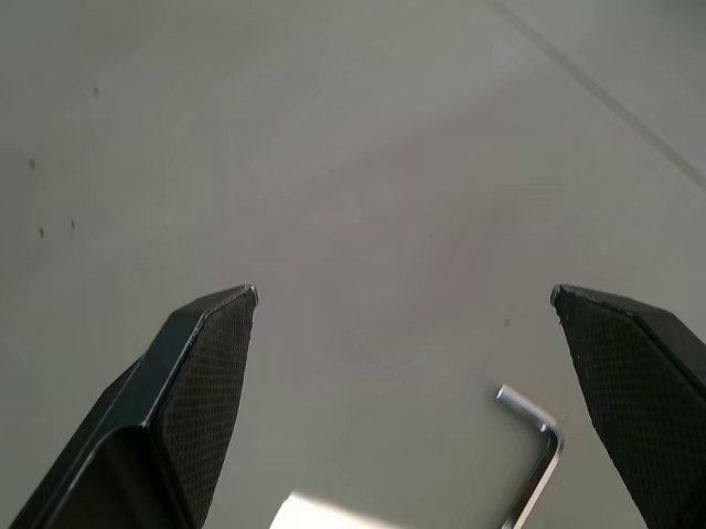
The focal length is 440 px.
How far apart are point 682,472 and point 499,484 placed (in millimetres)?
92

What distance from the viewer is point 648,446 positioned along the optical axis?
2.72 inches

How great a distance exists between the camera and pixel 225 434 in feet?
0.258

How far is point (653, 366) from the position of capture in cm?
6.8

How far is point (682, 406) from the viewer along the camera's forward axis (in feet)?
0.205

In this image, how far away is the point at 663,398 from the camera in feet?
0.216

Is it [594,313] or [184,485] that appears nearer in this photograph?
[184,485]

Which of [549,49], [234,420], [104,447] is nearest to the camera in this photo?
[104,447]

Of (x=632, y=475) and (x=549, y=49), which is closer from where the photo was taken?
(x=632, y=475)

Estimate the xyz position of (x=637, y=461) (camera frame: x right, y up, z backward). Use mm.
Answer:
(48, -33, -72)

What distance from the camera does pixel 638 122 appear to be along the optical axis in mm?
186

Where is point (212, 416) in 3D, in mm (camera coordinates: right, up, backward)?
(-23, -26, -74)

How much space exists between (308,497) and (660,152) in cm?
19.2

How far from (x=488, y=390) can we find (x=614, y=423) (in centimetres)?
7.4

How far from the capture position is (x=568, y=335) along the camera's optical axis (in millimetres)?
97

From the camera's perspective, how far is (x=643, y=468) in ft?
0.230
